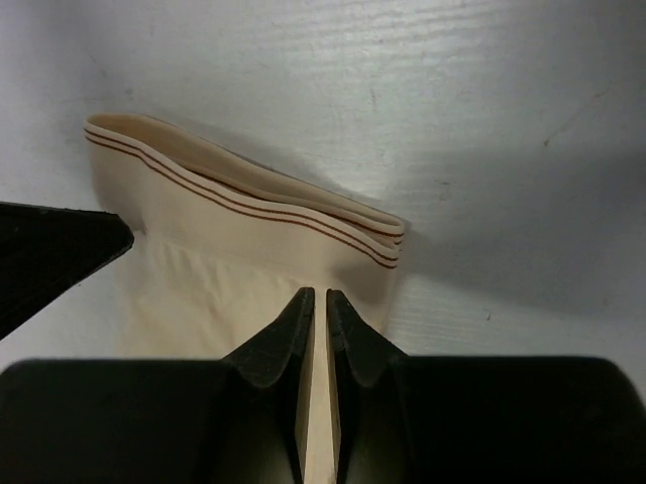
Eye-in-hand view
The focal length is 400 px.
What is the distance between the camera and the spot at (500,178)?
5.2 in.
How far back from the lens is the spot at (121,140)?
6.5 in.
Relative to the camera, is the spot at (271,45) farther off than the spot at (554,80)? Write 1 for yes and 0 for no.
1
How far would I have to move to get from the spot at (271,45) to the spot at (406,77) in a straight line?
2.0 in.
How far back from the lens is the spot at (259,34)?
5.6 in.
